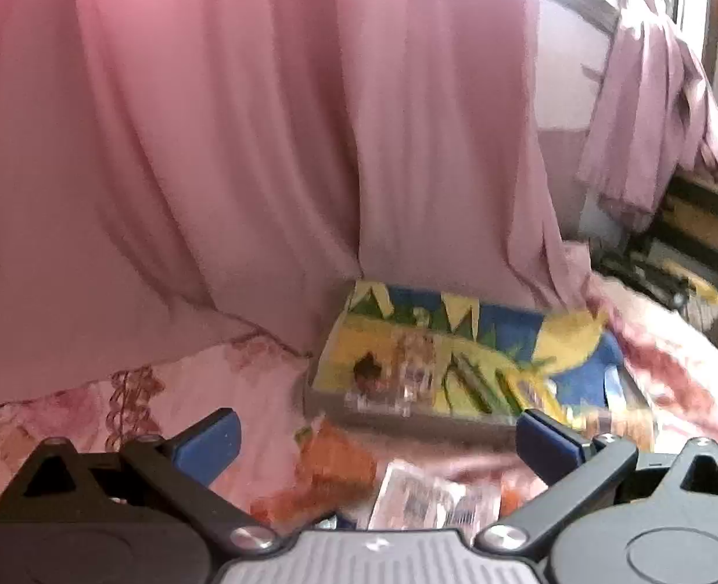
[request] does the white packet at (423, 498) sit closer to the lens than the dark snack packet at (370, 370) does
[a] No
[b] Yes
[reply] [b] Yes
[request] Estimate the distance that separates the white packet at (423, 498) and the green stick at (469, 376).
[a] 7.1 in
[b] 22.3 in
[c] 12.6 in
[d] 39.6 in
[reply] [a] 7.1 in
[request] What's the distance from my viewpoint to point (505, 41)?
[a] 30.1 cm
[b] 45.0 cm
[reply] [b] 45.0 cm
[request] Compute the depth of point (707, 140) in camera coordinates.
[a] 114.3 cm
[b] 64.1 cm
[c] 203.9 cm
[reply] [b] 64.1 cm
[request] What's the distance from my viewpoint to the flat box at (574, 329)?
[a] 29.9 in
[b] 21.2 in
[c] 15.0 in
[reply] [b] 21.2 in
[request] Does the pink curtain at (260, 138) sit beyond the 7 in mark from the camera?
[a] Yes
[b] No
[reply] [a] Yes
